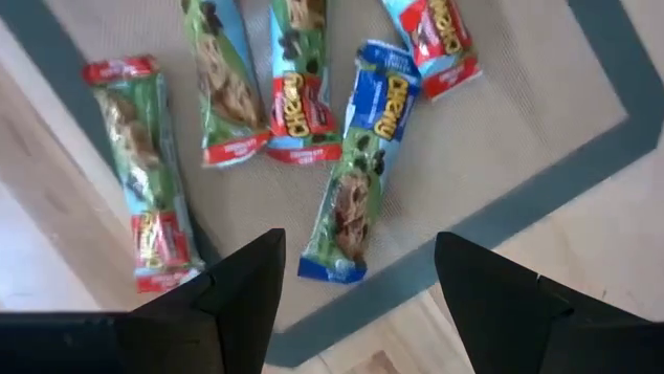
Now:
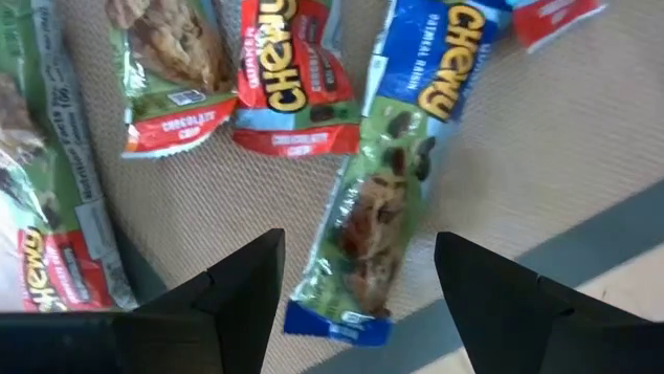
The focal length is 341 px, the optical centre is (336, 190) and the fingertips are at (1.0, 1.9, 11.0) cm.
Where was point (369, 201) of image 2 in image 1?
[347, 188]
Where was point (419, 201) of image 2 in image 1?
[379, 187]
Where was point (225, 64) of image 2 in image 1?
[261, 112]
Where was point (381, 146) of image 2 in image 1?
[353, 155]
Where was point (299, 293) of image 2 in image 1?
[308, 249]
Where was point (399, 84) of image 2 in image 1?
[363, 120]
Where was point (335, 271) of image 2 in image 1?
[330, 233]
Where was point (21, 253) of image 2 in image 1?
[137, 227]
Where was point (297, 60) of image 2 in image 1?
[305, 109]
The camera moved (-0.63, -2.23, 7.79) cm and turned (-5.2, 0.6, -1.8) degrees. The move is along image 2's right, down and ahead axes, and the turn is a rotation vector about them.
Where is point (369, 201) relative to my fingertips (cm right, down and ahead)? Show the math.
In image 1: (347, 188)
Lens distortion: small
With the camera's turn undone = (347, 188) rotated by (5.2, -0.6, 1.8) degrees = (344, 157)
Parallax in y = 157 − 201 = -44 px
Pixels from centre = 157 − 190 = -33 px
Depth = (focal length × move down − pixels from centre × move ahead) / parallax = (341 × (-2.23) − (-33) × 7.79) / (-44) = (-760.43 − (-257.07)) / (-44) = -503.36 / (-44) = 11.4 cm
Right of the camera = (x − centre x) × depth / focal length = (369 − 336) × 11.4 / 341 = 1.1 cm
Down from the camera = (y − centre y) × depth / focal length = (201 − 190) × 11.4 / 341 = 0.4 cm
Offset = (right, down, depth) − fingertips = (1.1, 0.4, 11.4) − (1.0, 1.9, 11.0) = (0.1, -1.5, 0.4) cm
Between the fingers? maybe
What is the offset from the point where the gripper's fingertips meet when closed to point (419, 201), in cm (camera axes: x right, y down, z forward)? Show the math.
In image 1: (379, 187)
Lens distortion: small
With the camera's turn undone = (379, 187) rotated by (5.2, -0.6, 1.8) degrees = (376, 157)
Parallax in y = 157 − 201 = -44 px
Pixels from centre = 157 − 190 = -33 px
Depth = (focal length × move down − pixels from centre × move ahead) / parallax = (341 × (-2.23) − (-33) × 7.79) / (-44) = (-760.43 − (-257.07)) / (-44) = -503.36 / (-44) = 11.4 cm
Right of the camera = (x − centre x) × depth / focal length = (419 − 336) × 11.4 / 341 = 2.8 cm
Down from the camera = (y − centre y) × depth / focal length = (201 − 190) × 11.4 / 341 = 0.4 cm
Offset = (right, down, depth) − fingertips = (2.8, 0.4, 11.4) − (1.0, 1.9, 11.0) = (1.8, -1.5, 0.4) cm
Between the fingers? maybe
